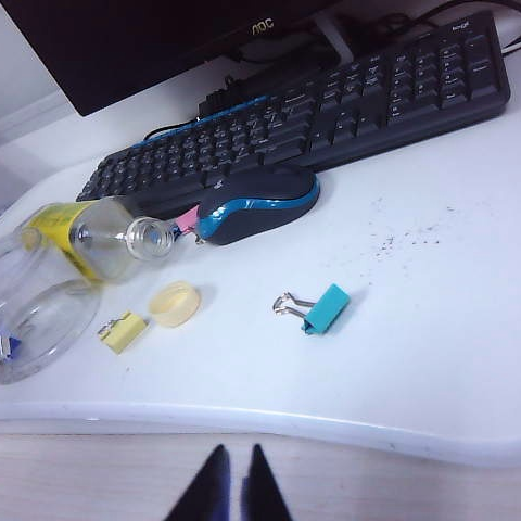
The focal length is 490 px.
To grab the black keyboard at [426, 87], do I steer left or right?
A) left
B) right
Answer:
B
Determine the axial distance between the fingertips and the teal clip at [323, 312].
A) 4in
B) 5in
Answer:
B
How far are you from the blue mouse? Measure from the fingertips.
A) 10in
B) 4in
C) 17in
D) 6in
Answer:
A
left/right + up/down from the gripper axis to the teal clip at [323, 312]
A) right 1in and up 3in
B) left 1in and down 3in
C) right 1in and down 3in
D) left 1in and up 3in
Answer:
C
